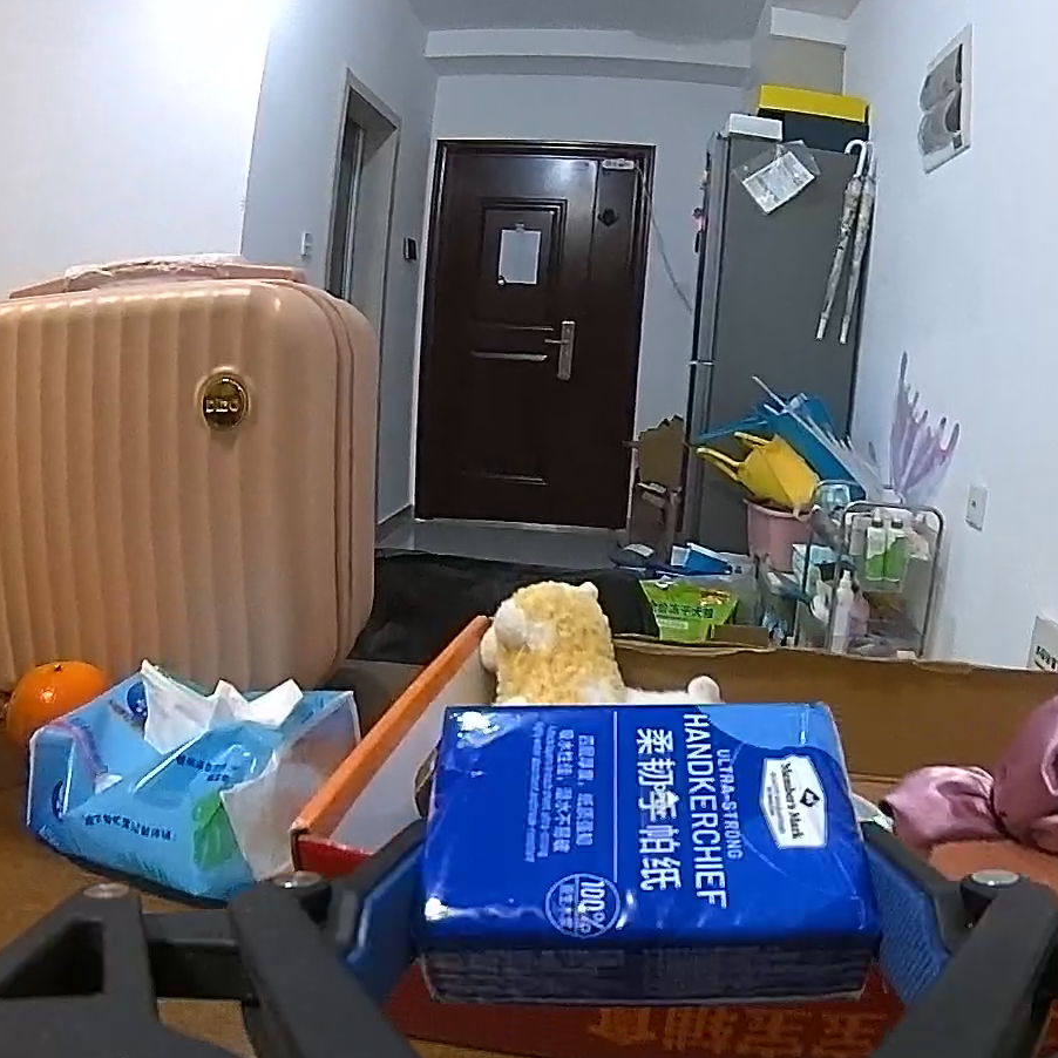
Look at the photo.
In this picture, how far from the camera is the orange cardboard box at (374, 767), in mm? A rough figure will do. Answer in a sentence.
The orange cardboard box at (374, 767) appears at a camera distance of 277 millimeters.
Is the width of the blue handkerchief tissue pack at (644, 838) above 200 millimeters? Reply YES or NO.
NO.
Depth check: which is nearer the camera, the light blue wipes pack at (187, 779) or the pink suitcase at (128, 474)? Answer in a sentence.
In this photo, of the light blue wipes pack at (187, 779) and the pink suitcase at (128, 474), the one closer to the camera is the light blue wipes pack.
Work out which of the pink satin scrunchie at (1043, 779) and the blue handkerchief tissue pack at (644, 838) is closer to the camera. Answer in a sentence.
Comparing how far the pink satin scrunchie at (1043, 779) and the blue handkerchief tissue pack at (644, 838) are from the camera, the nearer is the blue handkerchief tissue pack.
